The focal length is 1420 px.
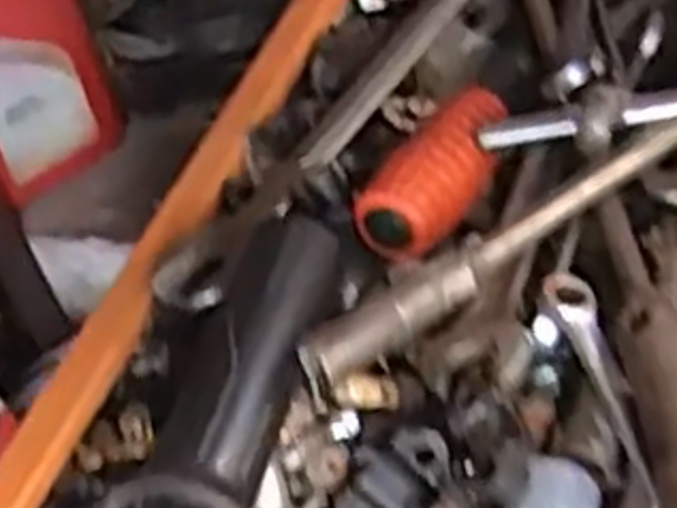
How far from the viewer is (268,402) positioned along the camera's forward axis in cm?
42.7

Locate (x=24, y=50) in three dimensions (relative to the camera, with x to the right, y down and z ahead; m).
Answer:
(-0.309, -0.199, 1.457)

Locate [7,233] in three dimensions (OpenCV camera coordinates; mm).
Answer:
(-362, -20, 1600)

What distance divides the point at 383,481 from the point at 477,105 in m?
0.148

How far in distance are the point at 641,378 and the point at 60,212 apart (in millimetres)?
1244

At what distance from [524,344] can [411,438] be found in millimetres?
46

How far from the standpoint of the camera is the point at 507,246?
444 mm

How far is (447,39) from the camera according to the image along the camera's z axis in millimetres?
571

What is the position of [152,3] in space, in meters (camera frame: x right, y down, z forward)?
(-0.225, -0.304, 1.797)

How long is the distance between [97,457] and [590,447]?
0.164m

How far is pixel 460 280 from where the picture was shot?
434mm

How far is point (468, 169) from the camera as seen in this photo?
486 millimetres

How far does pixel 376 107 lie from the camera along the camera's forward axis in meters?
0.545

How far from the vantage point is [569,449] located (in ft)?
1.370

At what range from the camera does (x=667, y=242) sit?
45.9 centimetres

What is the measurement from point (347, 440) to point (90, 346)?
0.102 meters

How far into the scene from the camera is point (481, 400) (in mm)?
431
